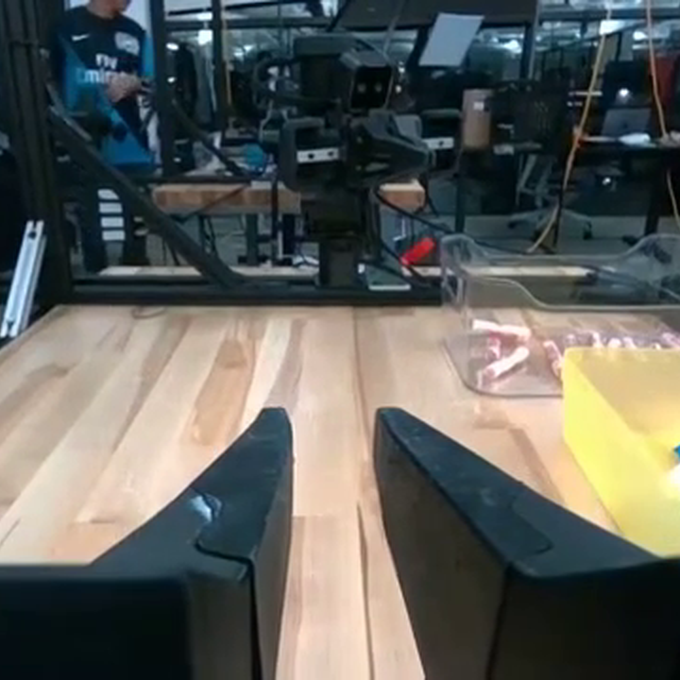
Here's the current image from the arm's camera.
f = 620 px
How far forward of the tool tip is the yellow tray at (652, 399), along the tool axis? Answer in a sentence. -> Counting only the direction the gripper points, the yellow tray at (652, 399) is ahead of the jaw tips by 30.9cm.
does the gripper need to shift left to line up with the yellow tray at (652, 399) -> Nope.
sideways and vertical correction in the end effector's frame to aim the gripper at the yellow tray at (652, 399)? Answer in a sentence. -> The sideways and vertical offset from the gripper's axis to the yellow tray at (652, 399) is 25.7cm right and 14.6cm down.
